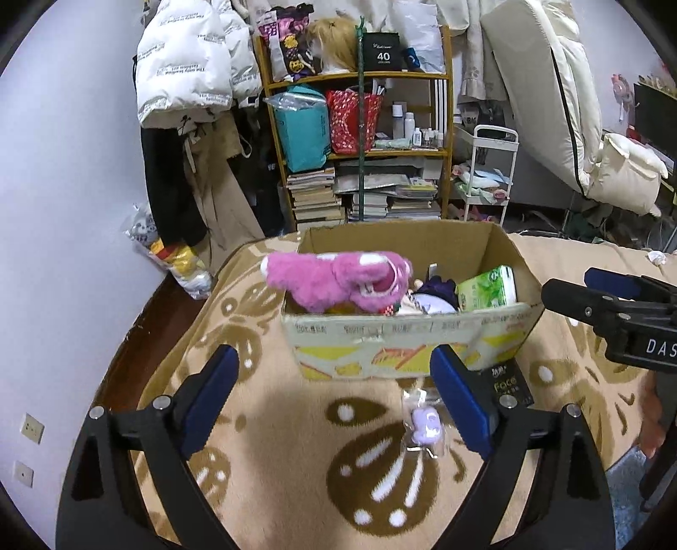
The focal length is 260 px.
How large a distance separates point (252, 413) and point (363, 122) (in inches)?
35.21

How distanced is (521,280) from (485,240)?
91mm

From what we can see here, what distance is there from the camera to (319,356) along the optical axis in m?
0.23

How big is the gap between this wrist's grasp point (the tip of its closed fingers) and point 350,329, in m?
0.07

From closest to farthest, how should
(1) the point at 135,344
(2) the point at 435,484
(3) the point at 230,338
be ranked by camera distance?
(2) the point at 435,484, (3) the point at 230,338, (1) the point at 135,344

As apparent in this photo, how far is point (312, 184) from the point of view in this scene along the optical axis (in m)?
0.99

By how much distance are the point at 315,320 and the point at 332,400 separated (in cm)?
11.5

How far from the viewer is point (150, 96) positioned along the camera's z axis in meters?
0.40

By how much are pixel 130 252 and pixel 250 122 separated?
746 mm

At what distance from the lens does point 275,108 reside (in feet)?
2.54

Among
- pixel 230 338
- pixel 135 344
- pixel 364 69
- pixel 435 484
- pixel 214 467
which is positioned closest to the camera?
pixel 435 484

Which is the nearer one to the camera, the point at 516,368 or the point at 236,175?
the point at 516,368

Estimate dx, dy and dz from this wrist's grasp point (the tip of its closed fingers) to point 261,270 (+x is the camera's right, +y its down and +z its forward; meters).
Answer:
(-0.054, -0.039, 0.057)

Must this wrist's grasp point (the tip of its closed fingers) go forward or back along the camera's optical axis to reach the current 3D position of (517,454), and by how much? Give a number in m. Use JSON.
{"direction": "back", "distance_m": 0.087}

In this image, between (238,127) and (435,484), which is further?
(238,127)

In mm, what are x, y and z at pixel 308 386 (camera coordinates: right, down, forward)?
(-29, 123, 273)

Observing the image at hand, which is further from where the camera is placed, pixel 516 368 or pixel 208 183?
pixel 208 183

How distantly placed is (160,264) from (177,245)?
0.505 ft

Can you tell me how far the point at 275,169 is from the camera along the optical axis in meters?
1.03

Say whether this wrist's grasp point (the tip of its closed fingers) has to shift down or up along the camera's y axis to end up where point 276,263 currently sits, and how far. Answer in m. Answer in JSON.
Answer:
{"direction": "up", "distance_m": 0.043}

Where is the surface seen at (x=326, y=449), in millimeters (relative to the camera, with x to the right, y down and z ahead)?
(-8, 172, 217)

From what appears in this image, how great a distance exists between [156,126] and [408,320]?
741mm

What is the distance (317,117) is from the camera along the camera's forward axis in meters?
0.79

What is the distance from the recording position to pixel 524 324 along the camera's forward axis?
197 mm

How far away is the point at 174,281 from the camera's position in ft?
3.61

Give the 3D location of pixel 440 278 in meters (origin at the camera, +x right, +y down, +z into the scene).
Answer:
(0.144, 0.003, 0.337)

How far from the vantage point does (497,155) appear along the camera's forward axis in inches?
36.44
